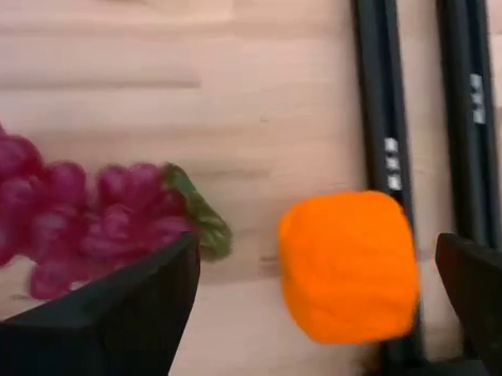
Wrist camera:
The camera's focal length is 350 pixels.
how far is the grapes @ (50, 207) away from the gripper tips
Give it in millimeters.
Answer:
About 130 mm
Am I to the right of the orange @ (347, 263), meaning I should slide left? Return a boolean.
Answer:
False
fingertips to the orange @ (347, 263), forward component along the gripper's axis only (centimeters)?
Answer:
About 4.6 cm
